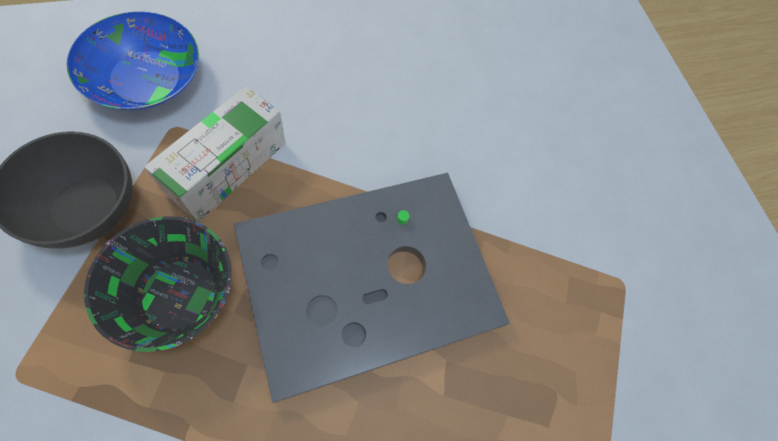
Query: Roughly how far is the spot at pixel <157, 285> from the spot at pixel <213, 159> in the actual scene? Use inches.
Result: 5 inches
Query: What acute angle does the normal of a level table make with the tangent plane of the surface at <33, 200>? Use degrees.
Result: 45°
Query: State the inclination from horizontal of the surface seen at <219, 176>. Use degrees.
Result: 90°
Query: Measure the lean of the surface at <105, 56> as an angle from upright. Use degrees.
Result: 52°
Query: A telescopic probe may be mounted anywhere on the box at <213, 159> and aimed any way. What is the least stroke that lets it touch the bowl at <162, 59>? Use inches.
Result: 2 inches
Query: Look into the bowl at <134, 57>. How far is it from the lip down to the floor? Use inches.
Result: 1 inch
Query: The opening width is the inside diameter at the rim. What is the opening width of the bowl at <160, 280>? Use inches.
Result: 4 inches
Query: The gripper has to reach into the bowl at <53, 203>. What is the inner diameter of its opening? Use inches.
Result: 4 inches
